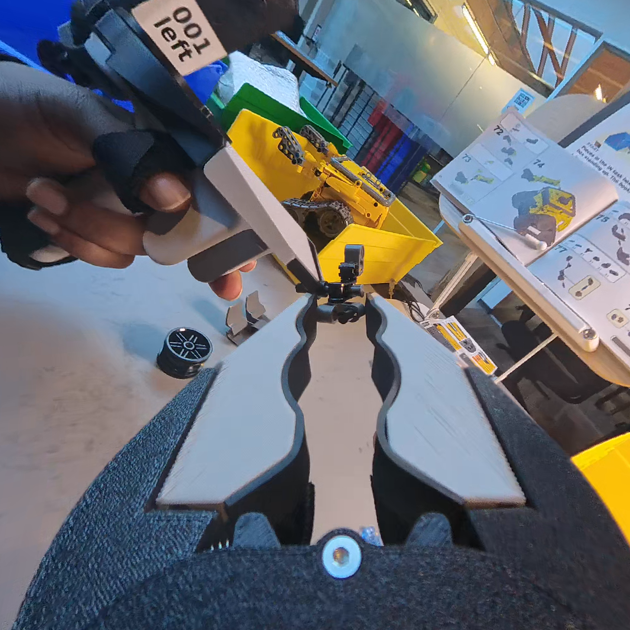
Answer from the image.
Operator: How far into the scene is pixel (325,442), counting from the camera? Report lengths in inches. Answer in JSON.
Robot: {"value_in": 10.6}
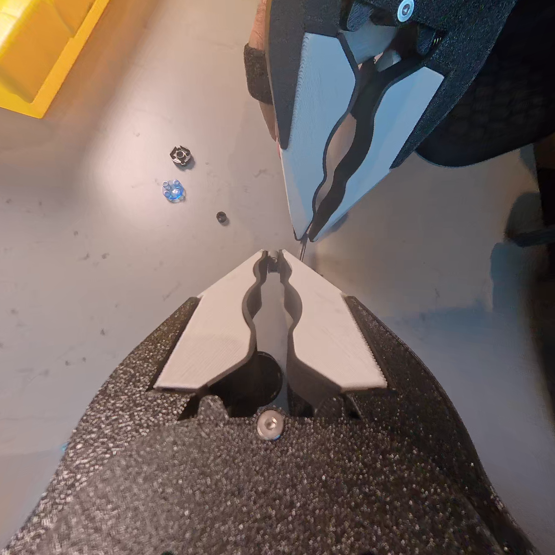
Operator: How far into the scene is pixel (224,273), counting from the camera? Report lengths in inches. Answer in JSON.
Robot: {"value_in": 6.9}
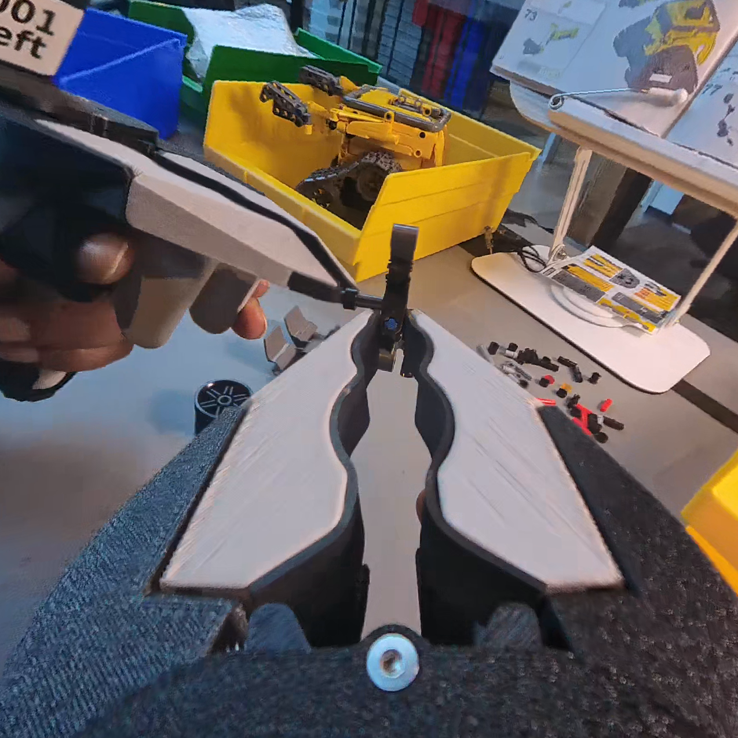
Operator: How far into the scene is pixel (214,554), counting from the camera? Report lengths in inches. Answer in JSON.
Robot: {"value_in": 2.7}
